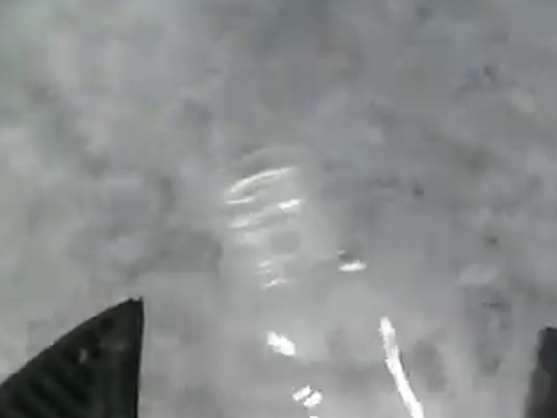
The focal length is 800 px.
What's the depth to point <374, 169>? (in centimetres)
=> 14.3
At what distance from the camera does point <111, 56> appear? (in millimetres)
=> 133
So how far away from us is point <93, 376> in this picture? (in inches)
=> 4.3
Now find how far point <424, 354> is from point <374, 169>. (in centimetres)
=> 4.1
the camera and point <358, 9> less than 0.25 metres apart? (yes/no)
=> Yes
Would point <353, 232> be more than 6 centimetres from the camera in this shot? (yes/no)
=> Yes
